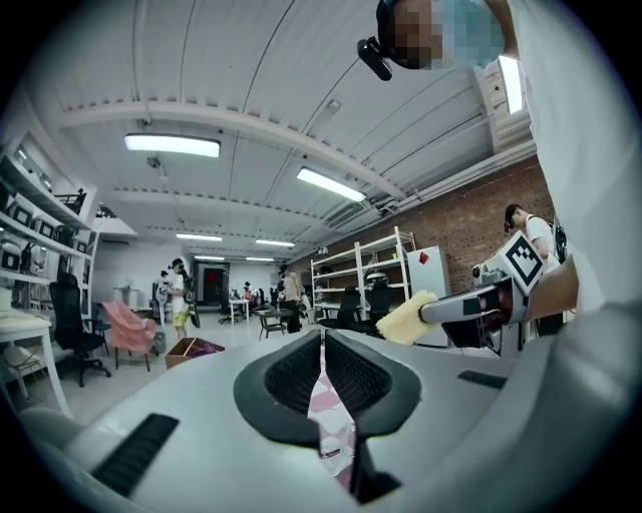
Q1. What depth would a depth sensor at the camera report for the scrubber @ (406,319)? Write numbers in words.
A1. eighteen centimetres

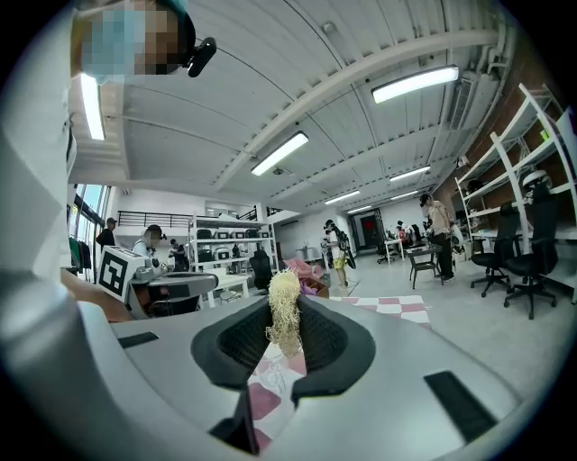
Q2. What depth would a depth sensor at the camera report for point (227,239)? Write numbers in words.
A2. two hundred eighty-four centimetres

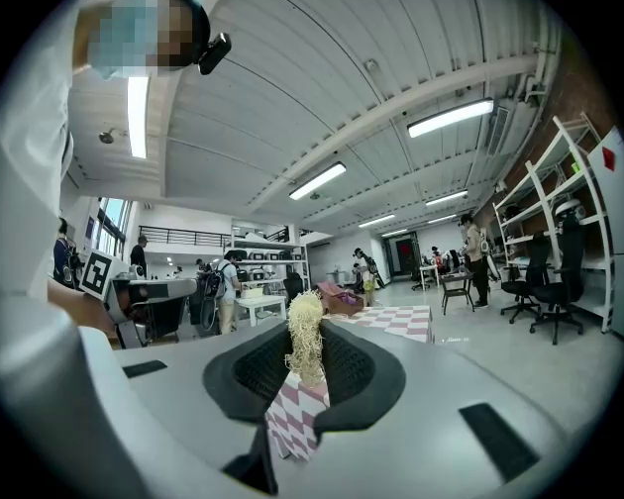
Q3. What depth would a depth sensor at the camera report for point (412,187)? Write numbers in words.
A3. three hundred thirty-seven centimetres

